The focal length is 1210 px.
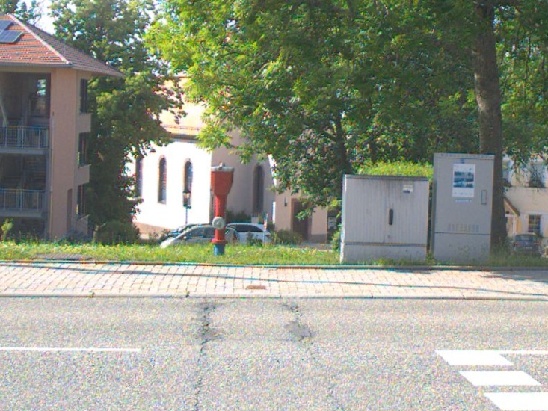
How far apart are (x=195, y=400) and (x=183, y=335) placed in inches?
102

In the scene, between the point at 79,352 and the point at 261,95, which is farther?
the point at 261,95

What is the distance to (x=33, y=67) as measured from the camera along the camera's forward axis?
61.9 metres

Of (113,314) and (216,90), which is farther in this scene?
(216,90)

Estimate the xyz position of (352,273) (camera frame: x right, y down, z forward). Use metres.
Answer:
(0.97, 0.80, 14.88)

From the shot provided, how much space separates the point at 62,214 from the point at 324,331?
183 feet

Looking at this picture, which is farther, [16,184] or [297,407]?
[16,184]

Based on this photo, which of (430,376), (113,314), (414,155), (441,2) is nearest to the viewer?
(430,376)

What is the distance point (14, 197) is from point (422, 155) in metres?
44.7

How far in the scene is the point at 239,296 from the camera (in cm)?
1315

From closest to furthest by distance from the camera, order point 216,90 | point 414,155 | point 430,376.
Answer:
point 430,376
point 216,90
point 414,155

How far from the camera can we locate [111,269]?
1493cm

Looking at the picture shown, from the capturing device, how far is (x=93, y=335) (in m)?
10.4

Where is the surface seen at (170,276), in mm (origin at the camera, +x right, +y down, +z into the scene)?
(-1226, 806, 14409)

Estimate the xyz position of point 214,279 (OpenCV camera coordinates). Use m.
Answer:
(-0.69, 0.83, 14.16)

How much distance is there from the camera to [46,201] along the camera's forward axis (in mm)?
62681

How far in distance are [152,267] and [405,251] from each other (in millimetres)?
3393

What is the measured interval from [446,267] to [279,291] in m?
3.00

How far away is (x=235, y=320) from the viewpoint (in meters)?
11.4

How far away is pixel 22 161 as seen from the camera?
68.8m

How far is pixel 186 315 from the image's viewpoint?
1161cm

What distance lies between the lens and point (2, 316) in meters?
11.6

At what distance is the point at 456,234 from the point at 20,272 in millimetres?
5622
